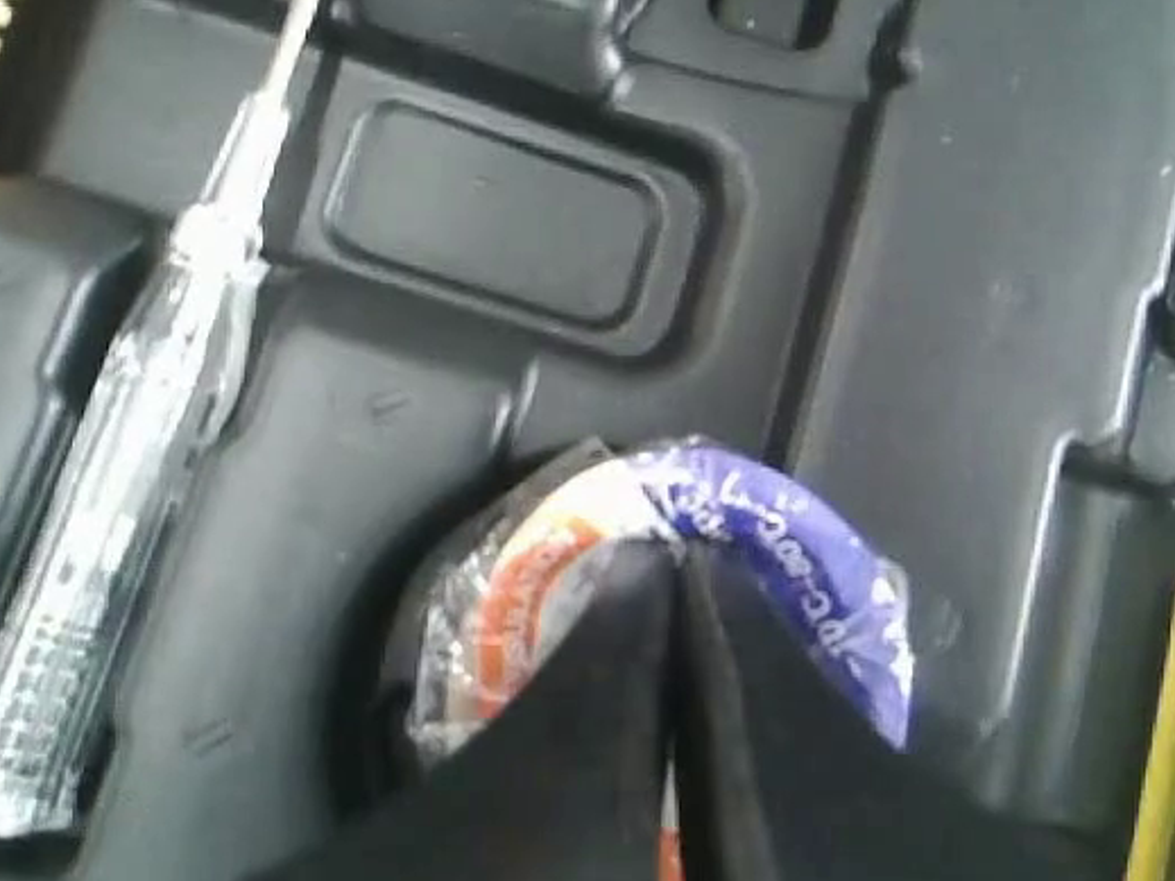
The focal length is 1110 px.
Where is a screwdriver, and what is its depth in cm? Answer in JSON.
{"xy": [168, 386], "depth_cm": 13.2}
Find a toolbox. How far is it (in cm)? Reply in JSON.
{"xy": [888, 170], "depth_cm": 14.6}
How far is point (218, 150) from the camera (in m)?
0.146
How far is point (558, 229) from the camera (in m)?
0.153
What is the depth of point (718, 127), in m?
0.150
